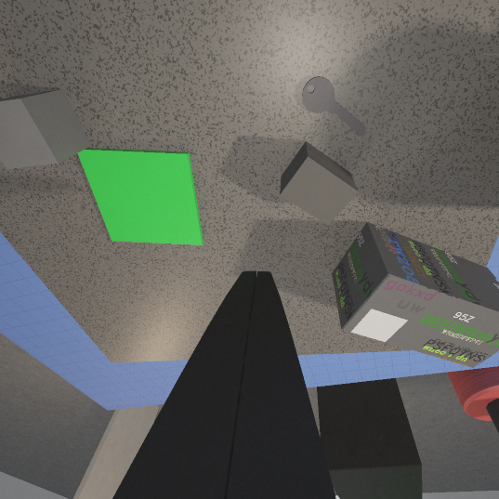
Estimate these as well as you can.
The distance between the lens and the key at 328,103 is 16.4cm.
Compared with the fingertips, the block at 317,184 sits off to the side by 3.2cm right.
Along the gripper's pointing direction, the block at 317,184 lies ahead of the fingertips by 5.7cm.
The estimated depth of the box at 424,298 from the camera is 17.5cm.
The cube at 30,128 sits 14.3cm from the gripper's fingertips.
